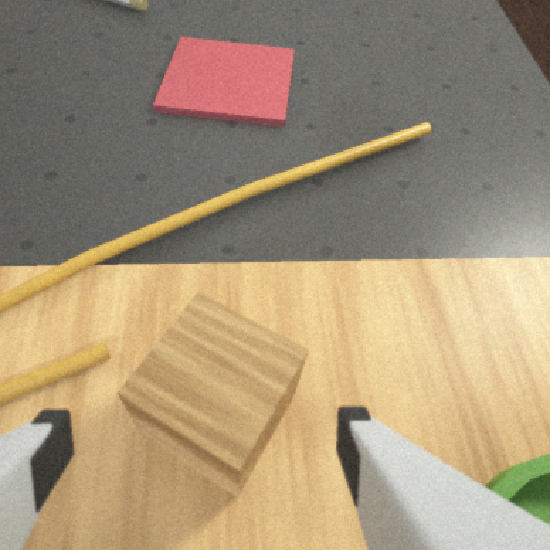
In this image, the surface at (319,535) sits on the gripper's right.
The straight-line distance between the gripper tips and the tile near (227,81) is 238mm.
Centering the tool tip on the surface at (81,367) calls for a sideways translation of 52mm left.
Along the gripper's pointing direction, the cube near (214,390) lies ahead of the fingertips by 18mm.
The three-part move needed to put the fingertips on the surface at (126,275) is 42mm left, 20mm up and 96mm forward.
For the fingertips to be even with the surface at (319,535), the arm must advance 22mm.
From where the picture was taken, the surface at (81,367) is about 175mm away.
